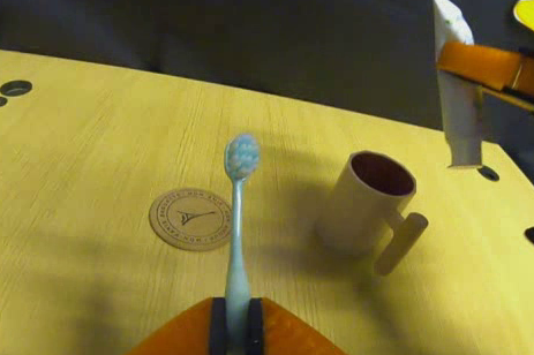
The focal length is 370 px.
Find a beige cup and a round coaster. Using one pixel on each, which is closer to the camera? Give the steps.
Beige cup: at (373, 190), depth ≈ 31.1 cm
Round coaster: at (188, 211), depth ≈ 37.6 cm
Compare the depths: 31.1 < 37.6
Closer to the camera: beige cup
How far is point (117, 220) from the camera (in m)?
0.342
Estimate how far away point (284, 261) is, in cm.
34.3
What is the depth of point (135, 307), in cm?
26.6
